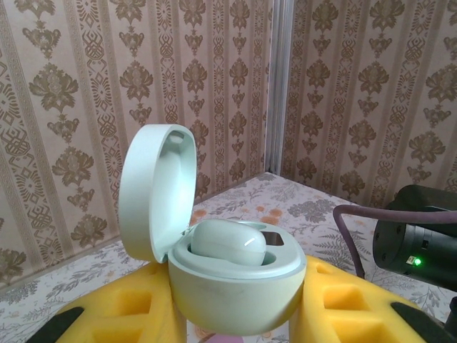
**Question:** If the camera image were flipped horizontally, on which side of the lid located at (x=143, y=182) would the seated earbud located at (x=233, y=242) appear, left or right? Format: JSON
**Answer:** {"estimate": "left"}

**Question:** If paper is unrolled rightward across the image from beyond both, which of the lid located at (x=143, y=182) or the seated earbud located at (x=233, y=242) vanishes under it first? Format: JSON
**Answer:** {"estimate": "the lid"}

